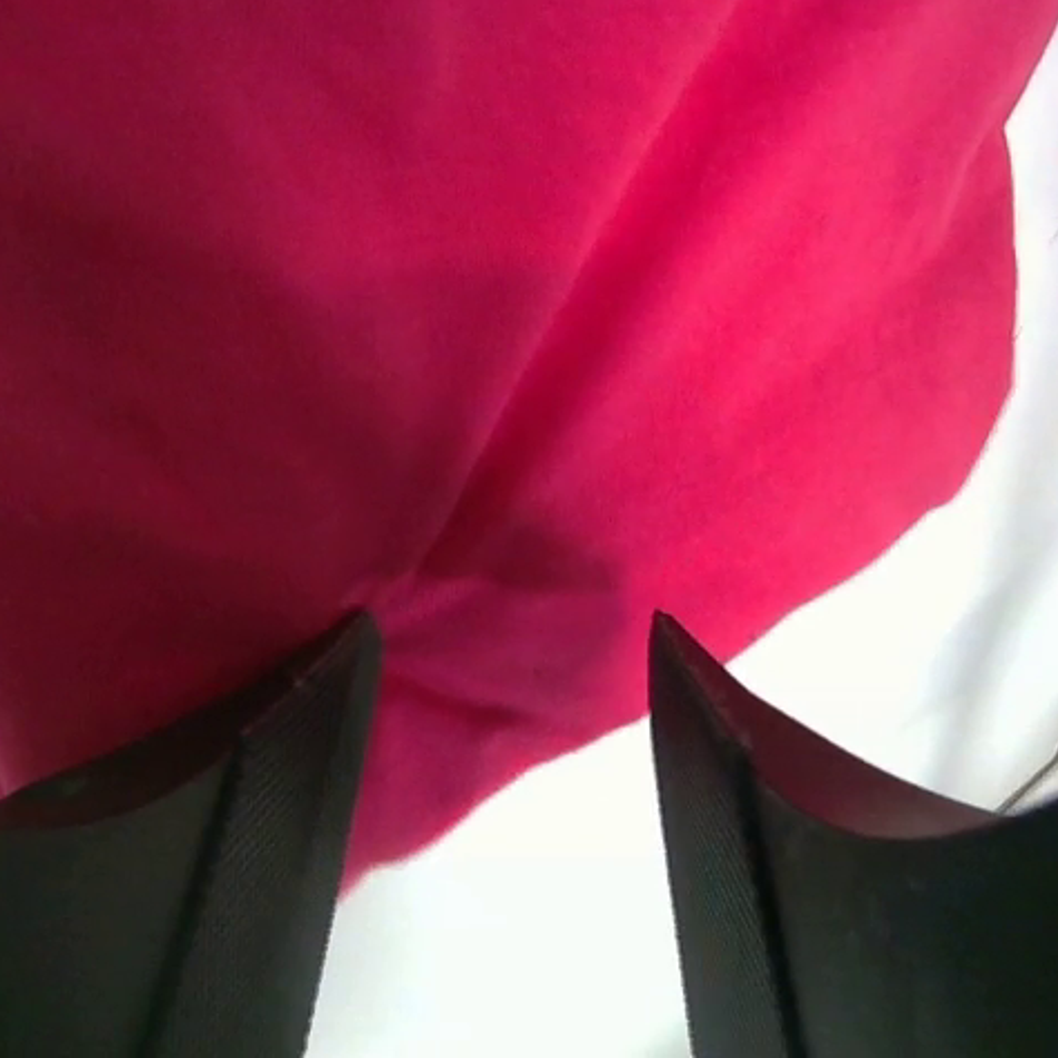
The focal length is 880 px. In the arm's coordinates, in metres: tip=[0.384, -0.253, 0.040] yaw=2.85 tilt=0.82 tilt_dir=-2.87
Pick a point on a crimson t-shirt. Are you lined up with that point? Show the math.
Crimson t-shirt: at (409, 300)
Spot straight below the gripper: (477, 609)
Gap right in the image ≈ -0.013 m
Gap up in the image ≈ 0.057 m
Image right, in the arm's axes = (cos(yaw), sin(yaw)) = (cos(2.85), sin(2.85)) = (-0.958, 0.287)
Image up, in the arm's axes = (-sin(yaw), cos(yaw)) = (-0.287, -0.958)
Move = gap right · image right + gap up · image up = -0.013 · (-0.958, 0.287) + 0.057 · (-0.287, -0.958) = (-0.004, -0.058) m
Target = tip + move = (0.384, -0.253) + (-0.004, -0.058) = (0.380, -0.311) m
Length of the move = √((-0.004)² + (-0.058)²) = 0.058 m
Lined up (within 0.02 m)? 0.058 ≥ 0.02, so no
